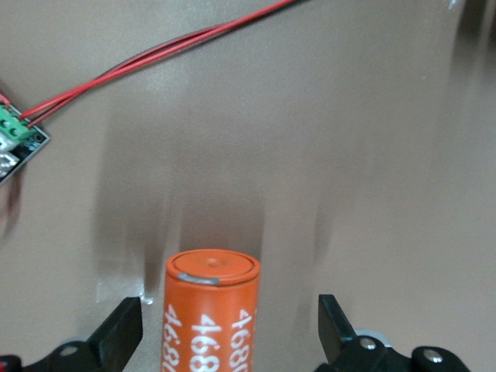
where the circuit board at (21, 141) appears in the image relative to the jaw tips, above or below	above
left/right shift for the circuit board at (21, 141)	left 10 cm
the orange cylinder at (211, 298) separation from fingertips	4 cm
